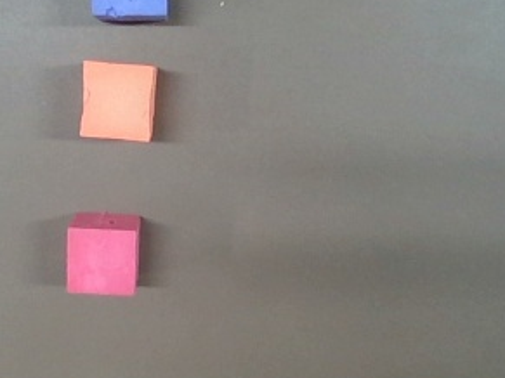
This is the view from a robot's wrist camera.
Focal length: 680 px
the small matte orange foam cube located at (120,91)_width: 0.059 m.
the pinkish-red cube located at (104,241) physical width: 0.060 m.
